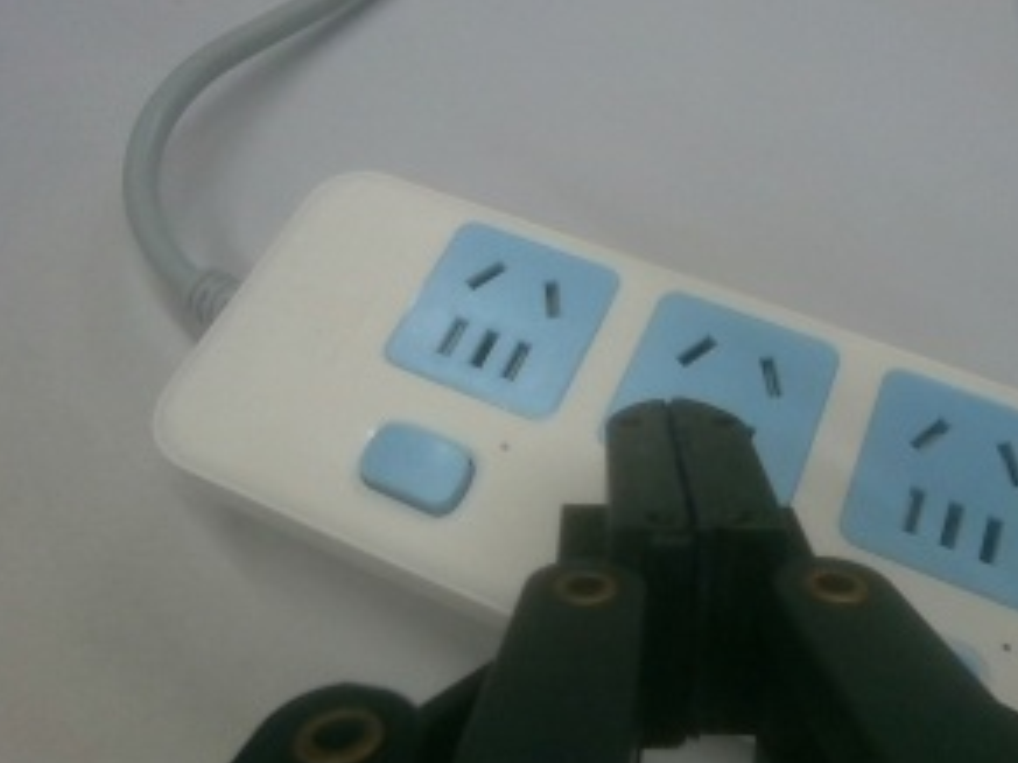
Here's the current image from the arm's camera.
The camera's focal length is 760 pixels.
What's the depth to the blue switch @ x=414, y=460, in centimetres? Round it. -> Approximately 13 centimetres.
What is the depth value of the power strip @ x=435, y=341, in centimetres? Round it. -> I'd estimate 14 centimetres.
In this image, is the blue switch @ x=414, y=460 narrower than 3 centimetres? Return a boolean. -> True
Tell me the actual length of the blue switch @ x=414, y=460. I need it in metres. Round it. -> I'd put the blue switch @ x=414, y=460 at 0.02 metres.
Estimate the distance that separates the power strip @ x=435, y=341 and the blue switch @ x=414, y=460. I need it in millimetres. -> Estimated: 24 millimetres.
